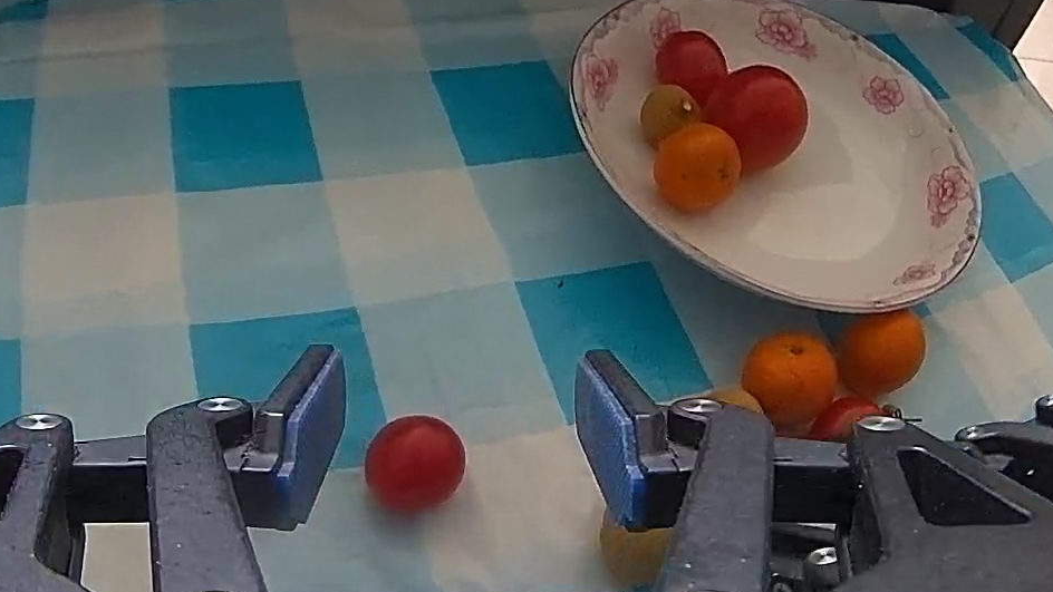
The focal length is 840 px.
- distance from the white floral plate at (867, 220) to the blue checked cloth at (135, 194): 29 centimetres
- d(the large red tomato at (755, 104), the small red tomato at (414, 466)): 19 centimetres
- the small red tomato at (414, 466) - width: 3 centimetres
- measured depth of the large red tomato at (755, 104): 31 centimetres
